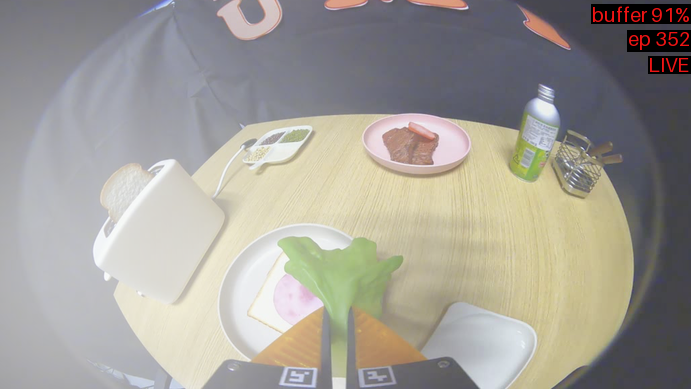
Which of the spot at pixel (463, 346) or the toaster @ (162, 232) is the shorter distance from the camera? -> The spot at pixel (463, 346)
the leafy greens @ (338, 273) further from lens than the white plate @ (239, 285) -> No
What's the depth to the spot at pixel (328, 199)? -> 13.7 inches
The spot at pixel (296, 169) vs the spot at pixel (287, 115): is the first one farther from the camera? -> No
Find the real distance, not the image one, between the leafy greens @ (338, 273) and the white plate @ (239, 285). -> 6.6 inches
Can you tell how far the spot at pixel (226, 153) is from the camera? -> 23.5 inches
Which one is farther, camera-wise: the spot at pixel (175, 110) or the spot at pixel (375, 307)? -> The spot at pixel (175, 110)
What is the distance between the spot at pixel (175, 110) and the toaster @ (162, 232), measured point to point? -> 33.9 inches
